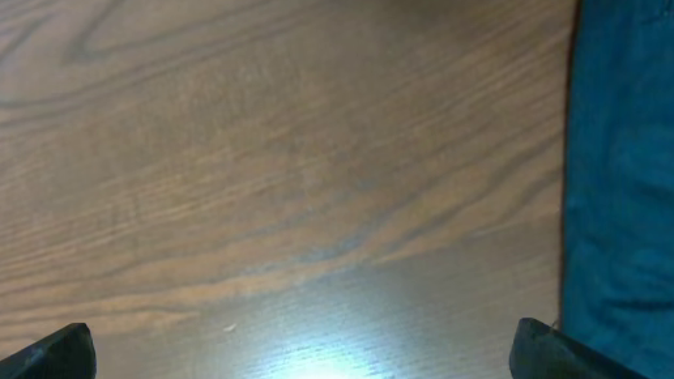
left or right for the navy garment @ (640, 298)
Pretty sure it's right.

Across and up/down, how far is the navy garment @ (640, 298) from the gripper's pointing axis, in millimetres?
It's 212 mm to the right and 93 mm down.

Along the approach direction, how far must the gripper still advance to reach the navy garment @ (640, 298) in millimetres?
143 mm ahead.

